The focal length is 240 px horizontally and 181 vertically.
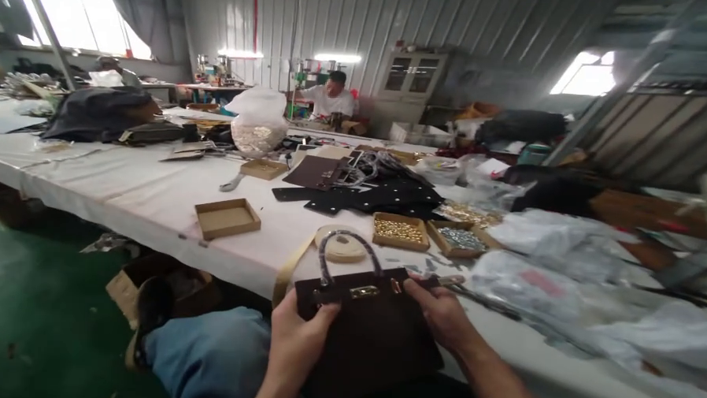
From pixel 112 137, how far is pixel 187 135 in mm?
383

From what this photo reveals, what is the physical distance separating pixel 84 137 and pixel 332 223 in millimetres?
1446

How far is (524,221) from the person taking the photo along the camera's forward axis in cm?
81.5

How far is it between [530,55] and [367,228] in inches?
187.53

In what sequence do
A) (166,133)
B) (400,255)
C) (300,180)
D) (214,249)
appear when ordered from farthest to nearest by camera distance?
(166,133) → (300,180) → (400,255) → (214,249)

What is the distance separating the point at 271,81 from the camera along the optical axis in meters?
4.540

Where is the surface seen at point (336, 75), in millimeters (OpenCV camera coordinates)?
(-153, -1412, 2080)

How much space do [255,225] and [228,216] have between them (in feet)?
0.290

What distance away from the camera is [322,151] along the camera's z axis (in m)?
1.073

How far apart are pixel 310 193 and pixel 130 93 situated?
1.327 meters

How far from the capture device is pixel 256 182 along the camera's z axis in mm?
872

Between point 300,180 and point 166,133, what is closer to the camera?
point 300,180

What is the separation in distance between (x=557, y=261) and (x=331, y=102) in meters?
2.111

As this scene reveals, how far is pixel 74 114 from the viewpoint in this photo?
949mm

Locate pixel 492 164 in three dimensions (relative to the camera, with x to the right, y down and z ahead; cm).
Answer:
(59.1, -20.6, 127.3)

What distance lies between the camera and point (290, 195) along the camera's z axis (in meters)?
0.835

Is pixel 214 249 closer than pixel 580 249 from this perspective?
Yes

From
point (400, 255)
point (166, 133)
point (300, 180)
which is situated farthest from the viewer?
point (166, 133)

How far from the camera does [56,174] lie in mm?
673

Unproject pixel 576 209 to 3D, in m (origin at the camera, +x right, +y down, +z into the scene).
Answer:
(0.721, 0.043, 1.049)

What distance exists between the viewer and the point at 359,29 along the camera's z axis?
366.6 centimetres

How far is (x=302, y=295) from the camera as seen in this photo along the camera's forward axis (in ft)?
1.299

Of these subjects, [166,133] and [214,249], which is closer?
[214,249]
